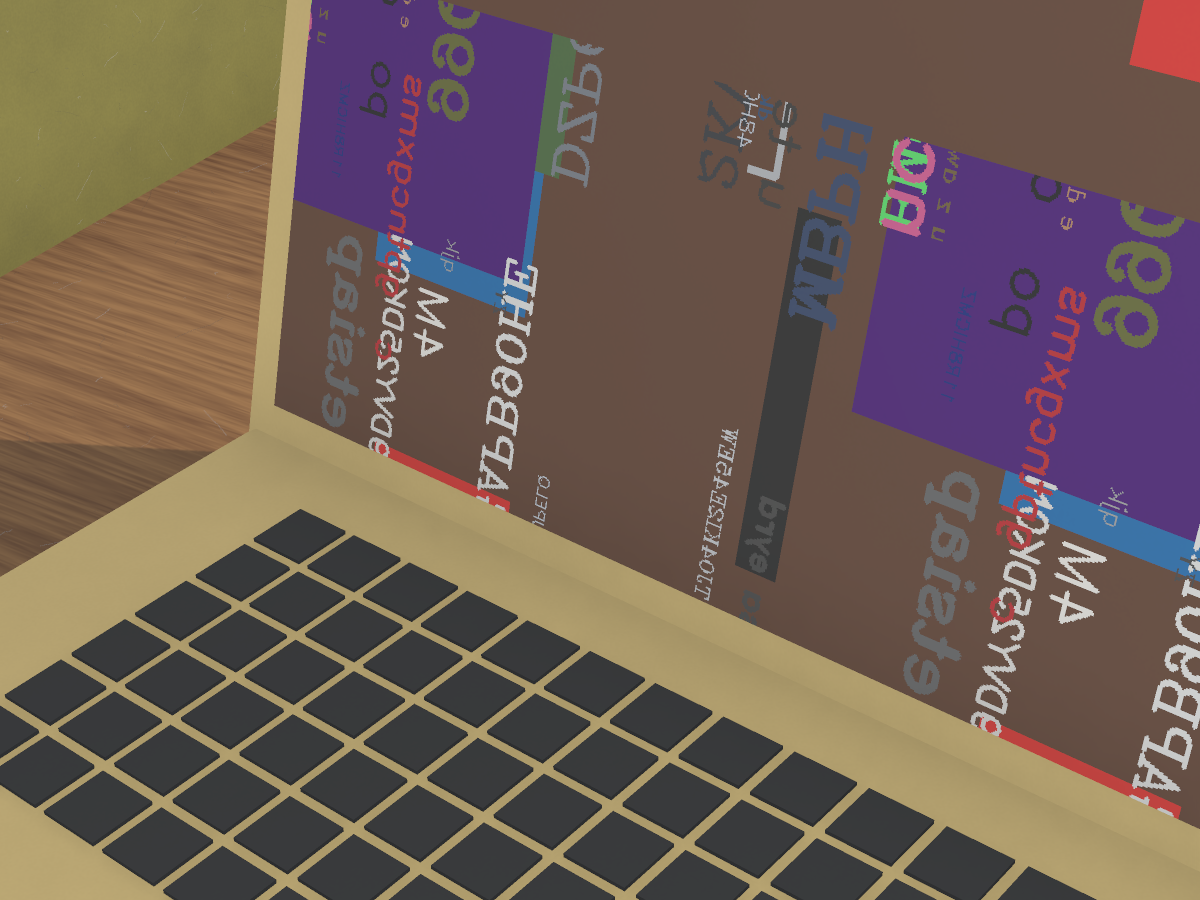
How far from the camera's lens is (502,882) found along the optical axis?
0.438 meters

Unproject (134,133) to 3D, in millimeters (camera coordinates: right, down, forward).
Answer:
(-154, -104, 723)

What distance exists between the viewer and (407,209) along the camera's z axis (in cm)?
53.5

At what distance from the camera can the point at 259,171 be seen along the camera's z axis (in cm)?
74.7

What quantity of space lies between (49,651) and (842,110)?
0.721 feet

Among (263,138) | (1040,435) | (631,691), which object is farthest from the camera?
(263,138)

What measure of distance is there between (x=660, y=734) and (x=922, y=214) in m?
0.125

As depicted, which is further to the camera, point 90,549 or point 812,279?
point 90,549

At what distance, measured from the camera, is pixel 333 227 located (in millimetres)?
552

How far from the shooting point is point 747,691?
48.7 centimetres

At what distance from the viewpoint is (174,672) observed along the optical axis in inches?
19.61

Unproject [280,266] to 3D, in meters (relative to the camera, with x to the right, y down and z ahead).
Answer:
(-0.083, -0.048, 0.568)

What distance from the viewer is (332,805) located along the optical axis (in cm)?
45.9

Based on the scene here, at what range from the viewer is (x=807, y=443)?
474 mm

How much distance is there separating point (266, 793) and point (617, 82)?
0.173 meters

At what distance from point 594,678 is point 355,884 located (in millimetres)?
79

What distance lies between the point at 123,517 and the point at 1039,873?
24.8 centimetres

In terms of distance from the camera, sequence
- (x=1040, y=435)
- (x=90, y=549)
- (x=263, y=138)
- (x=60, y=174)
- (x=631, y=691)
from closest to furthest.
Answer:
(x=1040, y=435), (x=631, y=691), (x=90, y=549), (x=60, y=174), (x=263, y=138)

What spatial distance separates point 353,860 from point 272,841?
1.8cm

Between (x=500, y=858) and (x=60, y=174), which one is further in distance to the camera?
(x=60, y=174)

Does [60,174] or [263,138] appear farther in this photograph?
[263,138]

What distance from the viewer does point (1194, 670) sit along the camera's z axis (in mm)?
427

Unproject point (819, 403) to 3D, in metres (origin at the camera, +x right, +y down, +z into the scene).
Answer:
(0.047, -0.010, 0.470)
